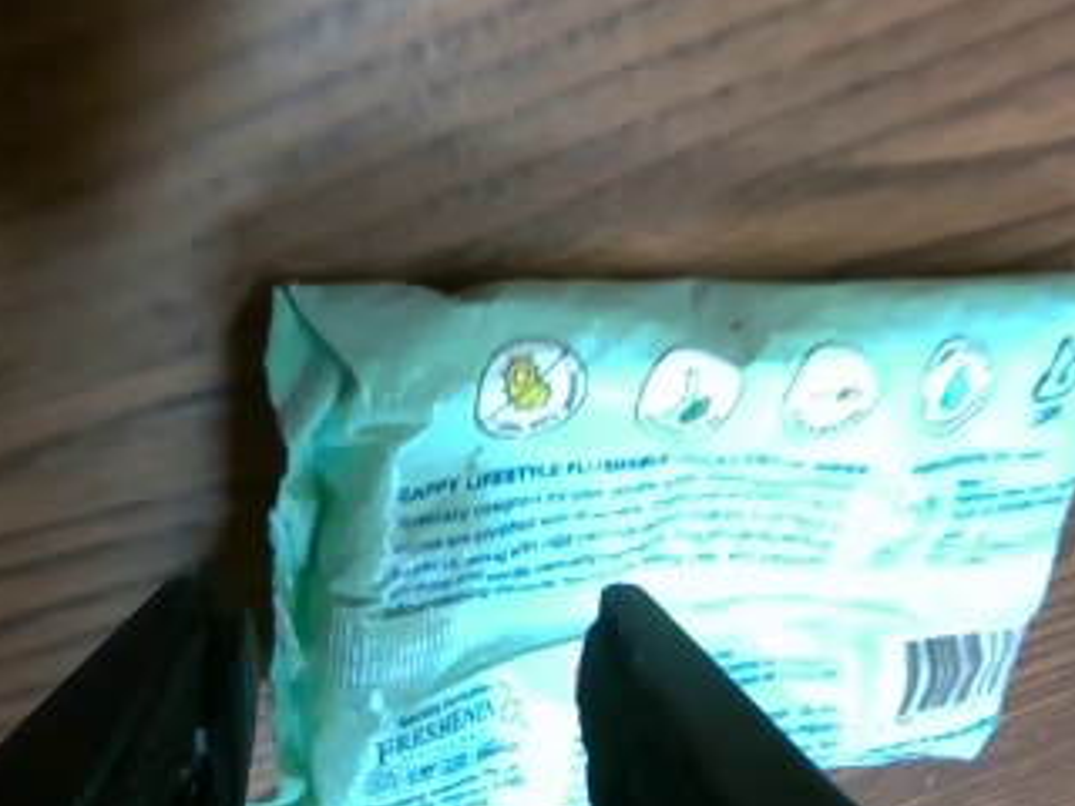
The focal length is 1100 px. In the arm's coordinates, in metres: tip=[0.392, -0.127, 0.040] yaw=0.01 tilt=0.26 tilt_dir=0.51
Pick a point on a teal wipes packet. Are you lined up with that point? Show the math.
Teal wipes packet: at (784, 451)
Where the gripper would land: (346, 477)
Error right in the image ~ 0.056 m
Error up in the image ~ -0.006 m, ignoring height (the point only appears above the landing spot because of the viewpoint)
Image right, in the arm's axes = (cos(yaw), sin(yaw)) = (cos(0.01), sin(0.01)) = (1.000, 0.010)
Image up, in the arm's axes = (-sin(yaw), cos(yaw)) = (-0.010, 1.000)
Move = error right * image right + error up * image up = 0.056 * (1.000, 0.010) + (-0.006) * (-0.010, 1.000) = (0.056, -0.005) m
Goal = tip + move = (0.392, -0.127) + (0.056, -0.005) = (0.448, -0.132) m
Length of the move = sqrt(0.056**2 + (-0.005)**2) = 0.056 m
Lined up (within 0.02 m)? 0.056 >= 0.02, so no
